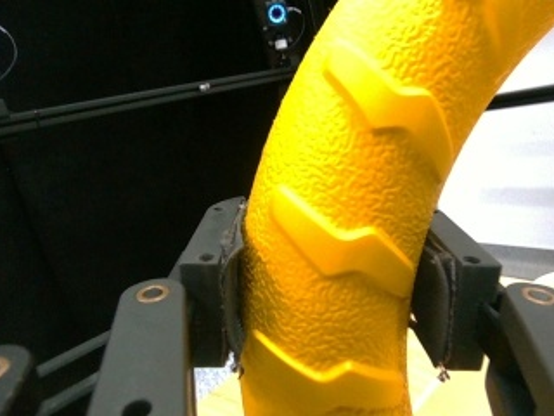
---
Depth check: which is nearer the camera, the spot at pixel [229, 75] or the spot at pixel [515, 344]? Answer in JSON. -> {"estimate": "spot at pixel [515, 344]"}
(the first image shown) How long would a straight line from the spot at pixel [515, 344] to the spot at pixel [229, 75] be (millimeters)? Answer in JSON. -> {"estimate_mm": 1304}
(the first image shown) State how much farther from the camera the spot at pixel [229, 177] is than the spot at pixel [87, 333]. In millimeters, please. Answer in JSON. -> {"estimate_mm": 197}
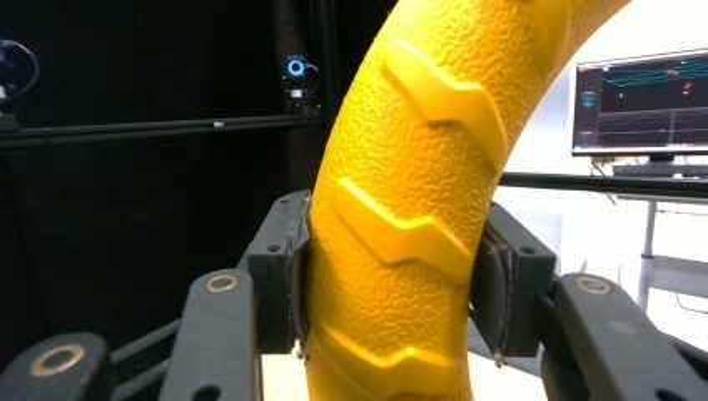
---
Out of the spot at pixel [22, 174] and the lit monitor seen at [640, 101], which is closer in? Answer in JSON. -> {"estimate": "spot at pixel [22, 174]"}
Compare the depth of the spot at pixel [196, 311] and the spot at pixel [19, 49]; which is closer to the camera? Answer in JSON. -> {"estimate": "spot at pixel [196, 311]"}
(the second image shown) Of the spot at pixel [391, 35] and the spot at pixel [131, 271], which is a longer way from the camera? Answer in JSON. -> {"estimate": "spot at pixel [131, 271]"}
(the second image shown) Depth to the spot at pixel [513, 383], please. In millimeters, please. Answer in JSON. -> {"estimate_mm": 501}
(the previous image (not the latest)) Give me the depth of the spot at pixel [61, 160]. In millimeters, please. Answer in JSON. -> {"estimate_mm": 1013}
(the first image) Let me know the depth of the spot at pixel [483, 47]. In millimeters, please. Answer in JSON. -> {"estimate_mm": 62}
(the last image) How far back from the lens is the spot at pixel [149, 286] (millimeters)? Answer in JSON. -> {"estimate_mm": 1188}
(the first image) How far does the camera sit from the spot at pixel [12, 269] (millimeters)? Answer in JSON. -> {"estimate_mm": 986}
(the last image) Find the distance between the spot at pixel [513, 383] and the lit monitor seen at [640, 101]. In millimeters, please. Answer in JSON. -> {"estimate_mm": 1313}
